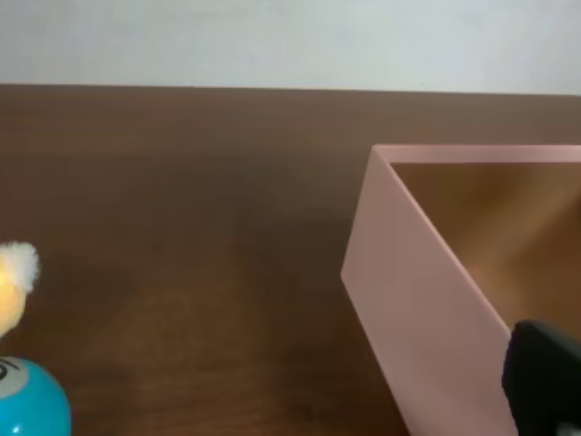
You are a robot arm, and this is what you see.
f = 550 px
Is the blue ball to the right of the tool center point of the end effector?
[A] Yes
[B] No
B
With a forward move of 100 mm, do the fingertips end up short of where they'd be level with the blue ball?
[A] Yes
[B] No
B
